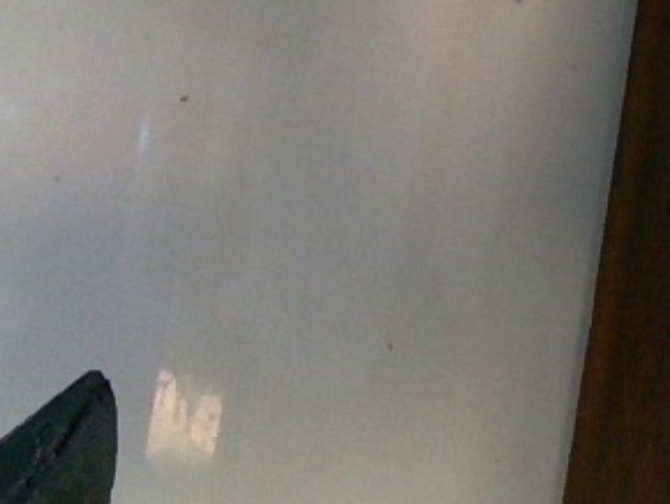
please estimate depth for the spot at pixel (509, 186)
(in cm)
I'd say 26.1cm.
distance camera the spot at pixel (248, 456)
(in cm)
The spot at pixel (248, 456) sits about 23.8cm away.
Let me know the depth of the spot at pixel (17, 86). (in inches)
About 8.0in.
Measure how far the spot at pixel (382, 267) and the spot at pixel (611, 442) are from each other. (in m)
Just about 0.092m.
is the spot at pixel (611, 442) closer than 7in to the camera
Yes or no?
no
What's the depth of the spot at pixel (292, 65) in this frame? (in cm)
The camera is 23.0cm from the spot at pixel (292, 65).
